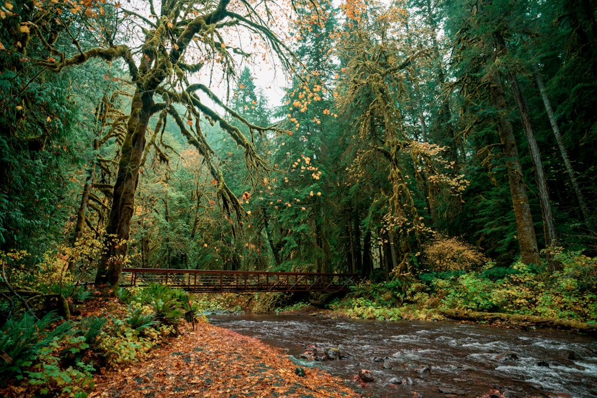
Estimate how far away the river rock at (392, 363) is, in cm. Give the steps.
Endpoints: (382, 363), (400, 363)
True span ≈ 35.0 cm
Span in pixels = 400 − 382 = 18 px
Focal length ≈ 290 px
Depth = focal length × true span / span in pixels = 290 × 35.0 / 18 = 563.9 cm
